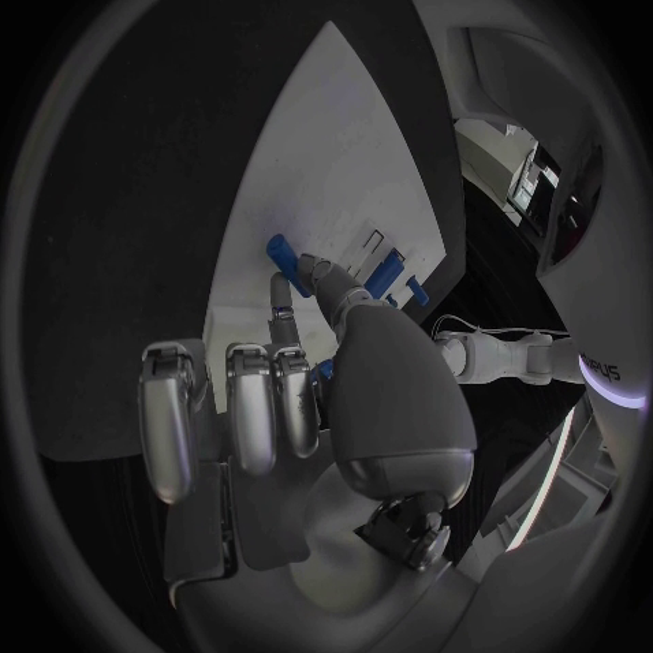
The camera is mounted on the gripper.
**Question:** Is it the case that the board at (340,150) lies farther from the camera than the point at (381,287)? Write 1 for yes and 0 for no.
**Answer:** 0

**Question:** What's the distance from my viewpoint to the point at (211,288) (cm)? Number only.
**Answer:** 12.3

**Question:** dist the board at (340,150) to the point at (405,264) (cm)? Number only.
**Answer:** 17.8

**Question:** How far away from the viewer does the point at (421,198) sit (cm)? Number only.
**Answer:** 17.6

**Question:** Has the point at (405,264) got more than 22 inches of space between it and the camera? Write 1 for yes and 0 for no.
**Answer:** 0

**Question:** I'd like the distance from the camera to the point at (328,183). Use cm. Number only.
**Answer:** 11.5

